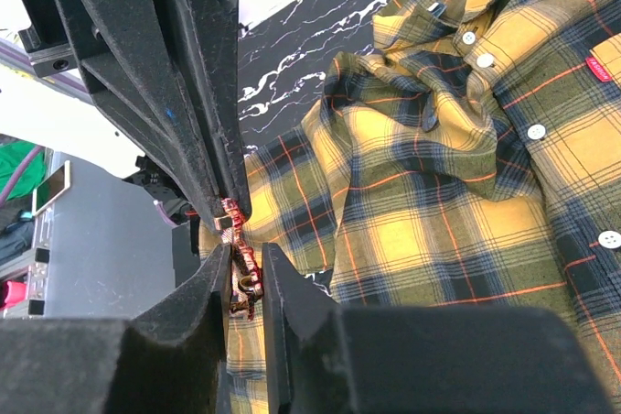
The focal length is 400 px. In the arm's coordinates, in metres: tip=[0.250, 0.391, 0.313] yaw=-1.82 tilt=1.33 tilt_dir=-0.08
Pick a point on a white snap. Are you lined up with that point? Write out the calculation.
White snap: at (612, 239)
Going straight down, the gripper lands at: (422, 315)
Gap right in the image: about 0.145 m
Gap up in the image: about 0.036 m
Image right, in the arm's axes = (cos(yaw), sin(yaw)) = (cos(-1.82), sin(-1.82)) = (-0.247, -0.969)
Image up, in the arm's axes = (-sin(yaw), cos(yaw)) = (0.969, -0.247)
Move = gap right * image right + gap up * image up = 0.145 * (-0.247, -0.969) + 0.036 * (0.969, -0.247) = (-0.001, -0.149) m
Goal = tip + move = (0.250, 0.391) + (-0.001, -0.149) = (0.249, 0.242) m
Distance to move = sqrt((-0.001)^2 + (-0.149)^2) = 0.149 m
Lined up (within 0.02 m)? 0.149 >= 0.02, so no
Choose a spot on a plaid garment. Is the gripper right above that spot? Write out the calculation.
Plaid garment: at (418, 196)
Going straight down, the gripper lands at: (422, 315)
Gap right in the image: about 0.019 m
Gap up in the image: about 0.111 m
Image right, in the arm's axes = (cos(yaw), sin(yaw)) = (cos(-1.82), sin(-1.82)) = (-0.247, -0.969)
Image up, in the arm's axes = (-sin(yaw), cos(yaw)) = (0.969, -0.247)
Move = gap right * image right + gap up * image up = 0.019 * (-0.247, -0.969) + 0.111 * (0.969, -0.247) = (0.103, -0.046) m
Goal = tip + move = (0.250, 0.391) + (0.103, -0.046) = (0.353, 0.345) m
Distance to move = sqrt(0.103^2 + (-0.046)^2) = 0.113 m
Lined up (within 0.02 m)? 0.113 >= 0.02, so no
